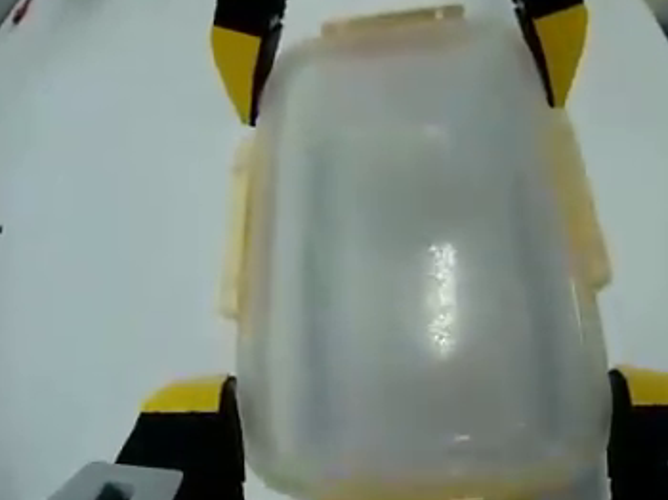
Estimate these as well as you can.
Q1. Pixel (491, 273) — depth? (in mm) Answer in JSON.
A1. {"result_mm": 158}

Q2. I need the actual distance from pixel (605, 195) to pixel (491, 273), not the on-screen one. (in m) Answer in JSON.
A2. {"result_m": 0.080}

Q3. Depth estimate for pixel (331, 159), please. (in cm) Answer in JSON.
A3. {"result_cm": 17.8}

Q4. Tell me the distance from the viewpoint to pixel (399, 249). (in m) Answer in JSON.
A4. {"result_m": 0.171}

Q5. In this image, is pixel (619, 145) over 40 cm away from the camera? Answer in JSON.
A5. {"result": false}

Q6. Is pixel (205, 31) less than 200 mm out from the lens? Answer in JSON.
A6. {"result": false}

